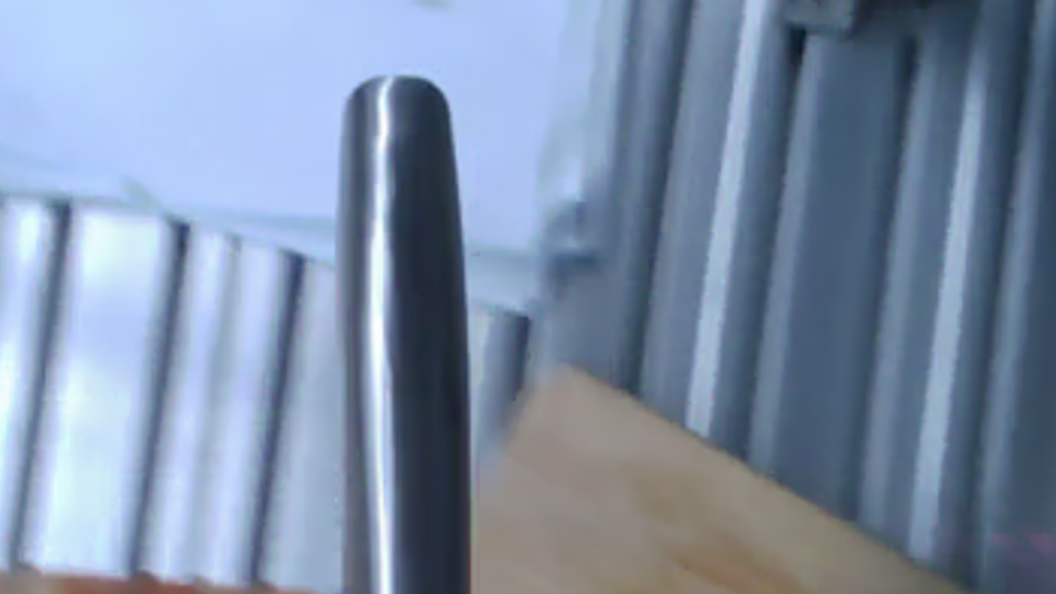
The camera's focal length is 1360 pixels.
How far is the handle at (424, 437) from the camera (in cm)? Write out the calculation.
Physical size ≈ 1.4 cm
Opposite edges: (348, 439), (469, 437)
Size in pixels = √((469 − 348)² + (439 − 437)²) = 121 px
Distance from the camera = focal length × physical size / size in pixels = 1360 × 1.4 / 121 = 15.7 cm
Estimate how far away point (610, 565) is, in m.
0.444
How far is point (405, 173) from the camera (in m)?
0.153
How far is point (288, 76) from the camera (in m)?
0.457
